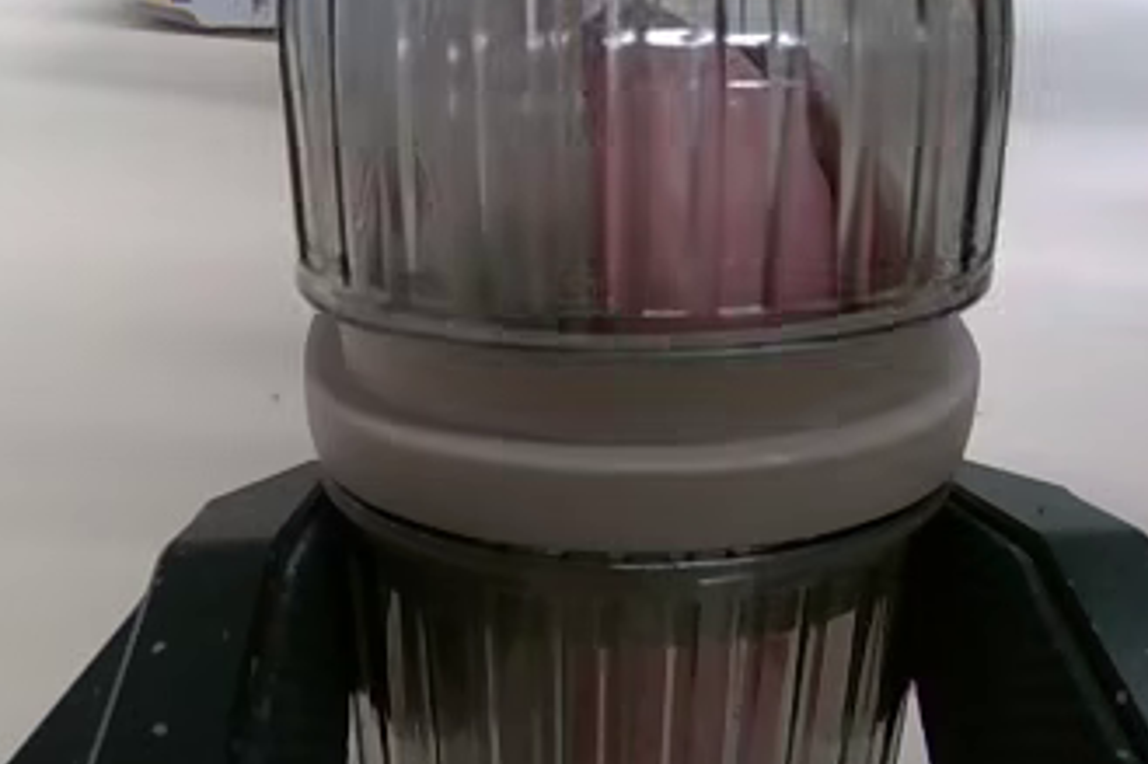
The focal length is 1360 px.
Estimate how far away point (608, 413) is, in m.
0.074
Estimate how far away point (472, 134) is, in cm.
7.2
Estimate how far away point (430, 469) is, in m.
0.077
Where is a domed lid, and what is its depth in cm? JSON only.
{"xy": [577, 165], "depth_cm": 7.1}
